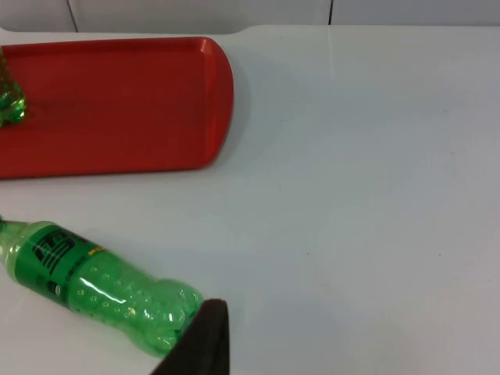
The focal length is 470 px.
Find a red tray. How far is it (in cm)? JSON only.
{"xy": [129, 105], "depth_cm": 61.2}
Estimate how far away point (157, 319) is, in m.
0.370
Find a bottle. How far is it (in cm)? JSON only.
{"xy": [48, 258], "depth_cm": 39.7}
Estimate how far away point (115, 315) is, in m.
0.379
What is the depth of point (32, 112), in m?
0.606
